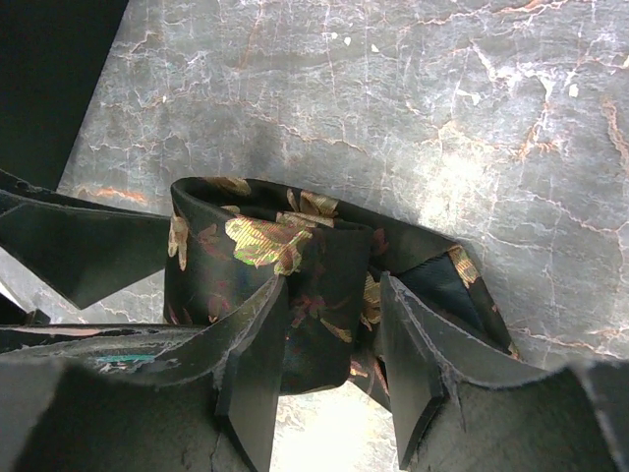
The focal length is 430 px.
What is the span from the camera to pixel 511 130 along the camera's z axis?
0.146 meters

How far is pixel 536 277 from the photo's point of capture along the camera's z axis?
0.147 meters

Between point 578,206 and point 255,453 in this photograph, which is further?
point 578,206

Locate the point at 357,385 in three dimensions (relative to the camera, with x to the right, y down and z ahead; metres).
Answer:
(0.020, 0.068, 0.191)

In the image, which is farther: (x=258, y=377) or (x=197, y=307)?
(x=197, y=307)

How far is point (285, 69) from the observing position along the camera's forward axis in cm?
19.7

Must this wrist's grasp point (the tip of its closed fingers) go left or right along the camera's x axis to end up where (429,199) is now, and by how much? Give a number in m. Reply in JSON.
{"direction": "right", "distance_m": 0.039}

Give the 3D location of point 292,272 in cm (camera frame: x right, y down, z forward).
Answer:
(-0.7, 1.3, 14.6)

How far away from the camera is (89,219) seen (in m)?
0.198

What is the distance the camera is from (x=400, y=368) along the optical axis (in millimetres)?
102

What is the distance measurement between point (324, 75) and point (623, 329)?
0.150 meters

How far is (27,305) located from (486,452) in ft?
1.427

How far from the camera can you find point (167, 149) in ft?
0.826

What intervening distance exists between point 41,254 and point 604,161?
0.760ft

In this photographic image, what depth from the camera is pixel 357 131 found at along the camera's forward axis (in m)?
0.181

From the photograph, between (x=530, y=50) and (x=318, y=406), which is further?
(x=318, y=406)

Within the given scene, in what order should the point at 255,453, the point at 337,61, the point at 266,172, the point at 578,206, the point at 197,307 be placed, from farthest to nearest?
the point at 266,172
the point at 337,61
the point at 197,307
the point at 578,206
the point at 255,453

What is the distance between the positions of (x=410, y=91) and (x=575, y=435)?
0.151m

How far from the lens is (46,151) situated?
0.299 metres

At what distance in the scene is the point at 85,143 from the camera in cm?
30.0

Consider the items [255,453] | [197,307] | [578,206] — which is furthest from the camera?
[197,307]

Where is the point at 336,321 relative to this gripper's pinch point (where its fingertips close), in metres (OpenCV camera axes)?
(0.001, 0.014, 0.007)

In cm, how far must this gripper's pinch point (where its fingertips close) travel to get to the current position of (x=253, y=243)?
3.1

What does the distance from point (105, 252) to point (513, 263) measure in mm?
181

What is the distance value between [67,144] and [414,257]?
0.863ft

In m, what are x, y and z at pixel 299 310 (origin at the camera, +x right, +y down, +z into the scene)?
(-0.005, 0.026, 0.150)

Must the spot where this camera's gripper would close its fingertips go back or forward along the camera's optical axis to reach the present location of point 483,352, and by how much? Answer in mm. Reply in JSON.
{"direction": "back", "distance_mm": 69}
